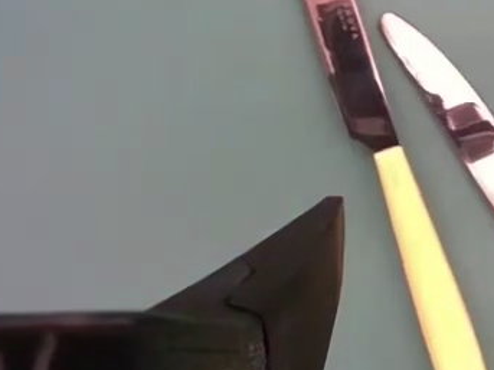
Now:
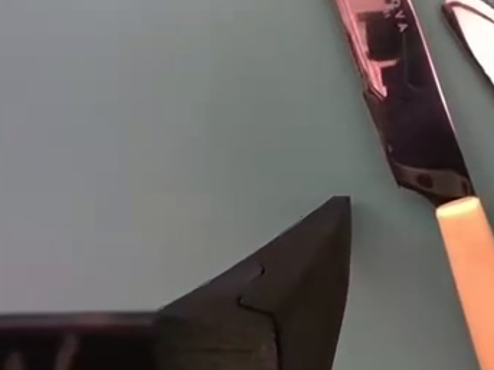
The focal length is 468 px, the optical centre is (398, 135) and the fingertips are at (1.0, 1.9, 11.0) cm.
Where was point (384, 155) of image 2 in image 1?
[341, 116]
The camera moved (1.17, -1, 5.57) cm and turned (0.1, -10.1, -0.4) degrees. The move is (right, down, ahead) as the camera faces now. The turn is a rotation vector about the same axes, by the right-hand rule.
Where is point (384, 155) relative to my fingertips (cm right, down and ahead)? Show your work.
In image 1: (341, 116)
Lens distortion: small
With the camera's turn undone = (341, 116) rotated by (-0.1, 10.1, 0.4) degrees = (424, 117)
Parallax in x = 424 − 384 = 40 px
Pixels from centre = 424 − 398 = 26 px
Depth = (focal length × move right − pixels from centre × move ahead) / parallax = (468 × 1.17 − 26 × 5.57) / 40 = (547.56 − 144.82) / 40 = 402.74 / 40 = 10.1 cm
Right of the camera = (x − centre x) × depth / focal length = (384 − 398) × 10.1 / 468 = -0.3 cm
Down from the camera = (y − centre y) × depth / focal length = (155 − 135) × 10.1 / 468 = 0.4 cm
From the fingertips = (right, down, depth) − fingertips = (-0.3, 0.4, 10.1) − (1.0, 1.9, 11.0) = (-1.3, -1.5, -0.9) cm
Would closing now pinch that exact spot? maybe
